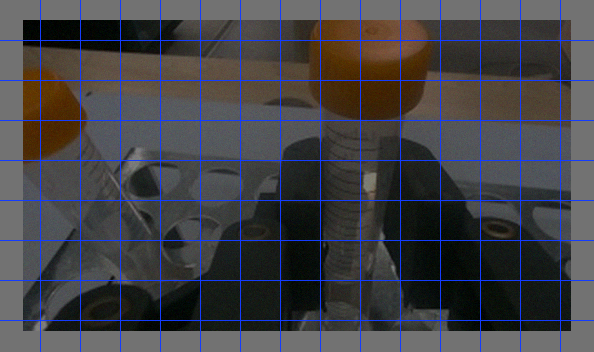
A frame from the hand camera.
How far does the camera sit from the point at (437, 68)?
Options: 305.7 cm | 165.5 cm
165.5 cm

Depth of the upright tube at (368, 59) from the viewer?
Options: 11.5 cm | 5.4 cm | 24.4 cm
5.4 cm

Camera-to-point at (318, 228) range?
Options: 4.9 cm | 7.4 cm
7.4 cm

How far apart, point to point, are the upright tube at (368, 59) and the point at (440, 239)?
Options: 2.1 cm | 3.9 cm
3.9 cm

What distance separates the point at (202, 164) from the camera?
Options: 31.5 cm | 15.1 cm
15.1 cm

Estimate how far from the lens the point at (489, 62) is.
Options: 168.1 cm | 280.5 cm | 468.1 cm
168.1 cm

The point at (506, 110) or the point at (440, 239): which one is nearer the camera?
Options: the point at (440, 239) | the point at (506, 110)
the point at (440, 239)

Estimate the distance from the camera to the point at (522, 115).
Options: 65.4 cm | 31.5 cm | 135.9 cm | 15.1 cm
31.5 cm

